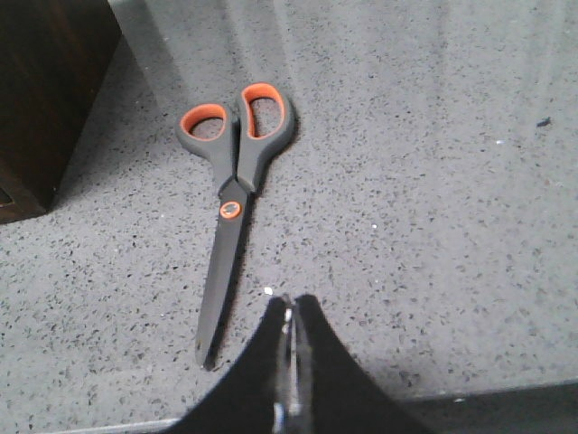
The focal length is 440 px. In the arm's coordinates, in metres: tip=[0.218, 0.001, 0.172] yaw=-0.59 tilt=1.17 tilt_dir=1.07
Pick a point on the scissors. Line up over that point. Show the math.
Scissors: pixel (239, 157)
Where the gripper would land: (333, 419)
Gap right in the picture ≈ -0.039 m
Gap up in the picture ≈ 0.146 m
Picture right, in the arm's axes = (cos(yaw), sin(yaw)) = (cos(-0.59), sin(-0.59)) = (0.831, -0.556)
Picture up, in the arm's axes = (-sin(yaw), cos(yaw)) = (0.556, 0.831)
Move = gap right · picture right + gap up · picture up = -0.039 · (0.831, -0.556) + 0.146 · (0.556, 0.831) = (0.049, 0.143) m
Target = tip + move = (0.218, 0.001) + (0.049, 0.143) = (0.267, 0.144) m
Distance to move = √(0.049² + 0.143²) = 0.151 m
Lined up before moving (within 0.02 m)? 0.151 ≥ 0.02, so no
